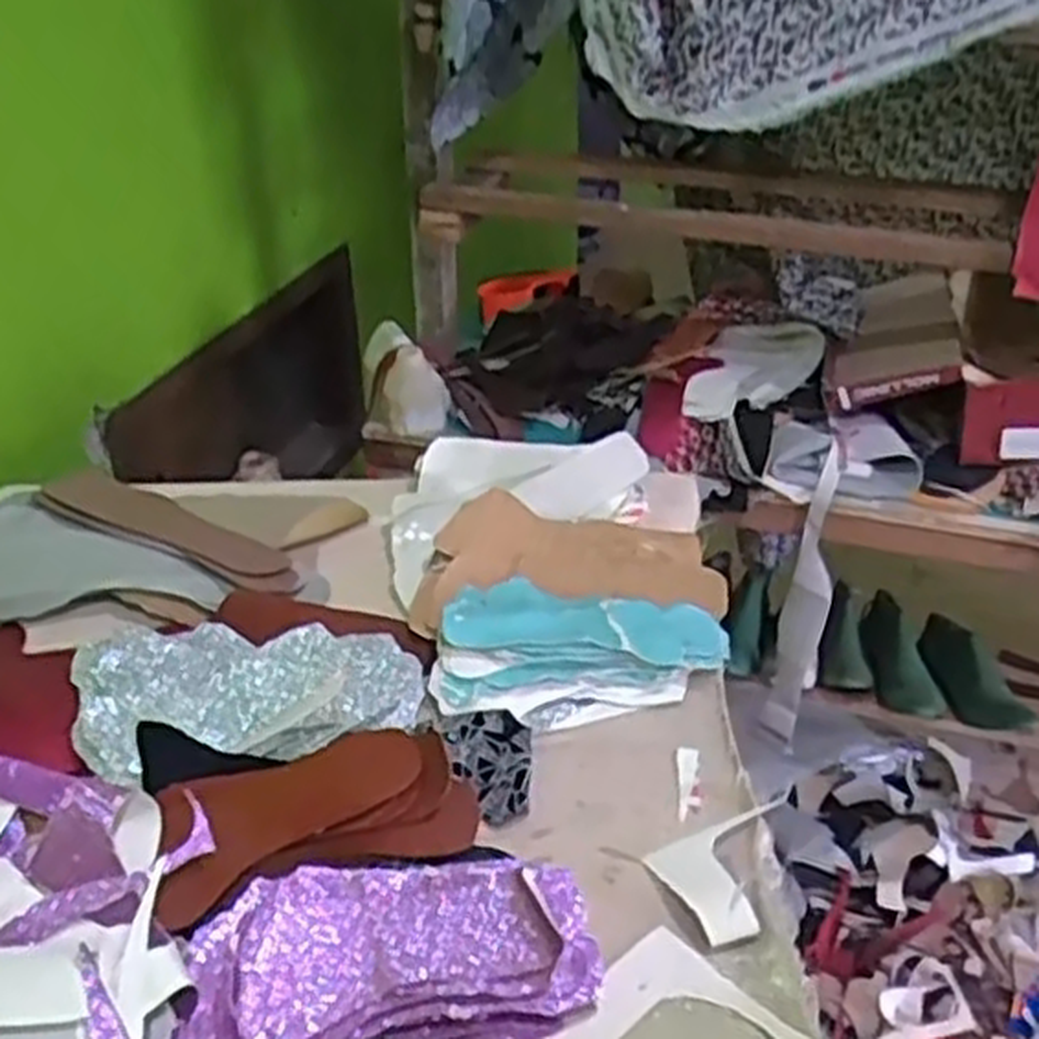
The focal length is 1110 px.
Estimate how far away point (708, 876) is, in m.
0.626
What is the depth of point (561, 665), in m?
0.765
